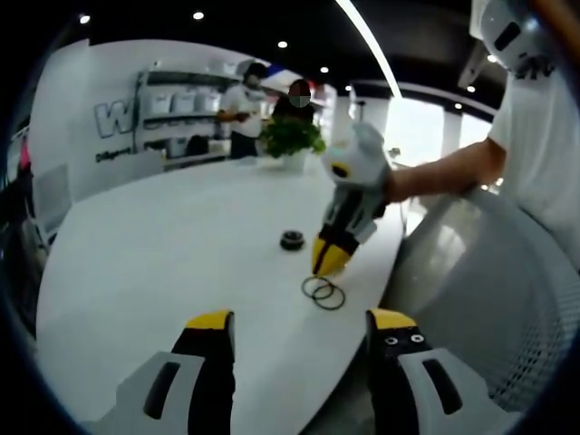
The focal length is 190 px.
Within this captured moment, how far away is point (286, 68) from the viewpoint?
9.898 ft

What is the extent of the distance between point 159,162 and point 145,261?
107.7 cm

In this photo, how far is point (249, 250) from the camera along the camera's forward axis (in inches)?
12.69

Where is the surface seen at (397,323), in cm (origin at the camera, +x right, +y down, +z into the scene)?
(5.4, 5.4, 8.3)

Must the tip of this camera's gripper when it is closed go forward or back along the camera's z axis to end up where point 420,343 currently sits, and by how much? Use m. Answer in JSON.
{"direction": "back", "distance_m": 0.054}

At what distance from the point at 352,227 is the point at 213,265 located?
8.29 inches

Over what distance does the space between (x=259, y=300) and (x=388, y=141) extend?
5.36 metres

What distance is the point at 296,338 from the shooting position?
180 millimetres

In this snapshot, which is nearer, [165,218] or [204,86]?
[165,218]

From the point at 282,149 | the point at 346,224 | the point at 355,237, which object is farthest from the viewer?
the point at 282,149

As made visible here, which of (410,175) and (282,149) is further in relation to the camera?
(282,149)

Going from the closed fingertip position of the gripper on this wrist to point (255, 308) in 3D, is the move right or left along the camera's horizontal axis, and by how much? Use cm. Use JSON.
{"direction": "left", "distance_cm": 5.3}

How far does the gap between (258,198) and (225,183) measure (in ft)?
0.78

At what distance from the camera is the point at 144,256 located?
263 millimetres

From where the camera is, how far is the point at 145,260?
0.26 meters

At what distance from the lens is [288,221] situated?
43.6cm

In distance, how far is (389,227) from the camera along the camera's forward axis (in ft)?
1.46

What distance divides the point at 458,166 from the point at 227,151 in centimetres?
266.5

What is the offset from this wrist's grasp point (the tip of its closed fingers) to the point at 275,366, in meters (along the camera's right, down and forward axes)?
(-0.024, 0.079, 0.032)

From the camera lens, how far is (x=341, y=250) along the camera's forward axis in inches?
8.90

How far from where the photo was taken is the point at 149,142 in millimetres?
1791

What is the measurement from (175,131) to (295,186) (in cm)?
237.4

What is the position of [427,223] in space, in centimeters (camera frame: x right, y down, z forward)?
(27.7, 0.1, 34.2)

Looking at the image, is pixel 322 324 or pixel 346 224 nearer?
pixel 322 324

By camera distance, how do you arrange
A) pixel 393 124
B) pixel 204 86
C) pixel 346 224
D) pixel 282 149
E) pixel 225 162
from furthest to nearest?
pixel 393 124
pixel 204 86
pixel 225 162
pixel 282 149
pixel 346 224

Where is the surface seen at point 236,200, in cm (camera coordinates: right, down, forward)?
(-17.3, -6.5, 54.2)

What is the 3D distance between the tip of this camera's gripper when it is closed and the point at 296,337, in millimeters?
92
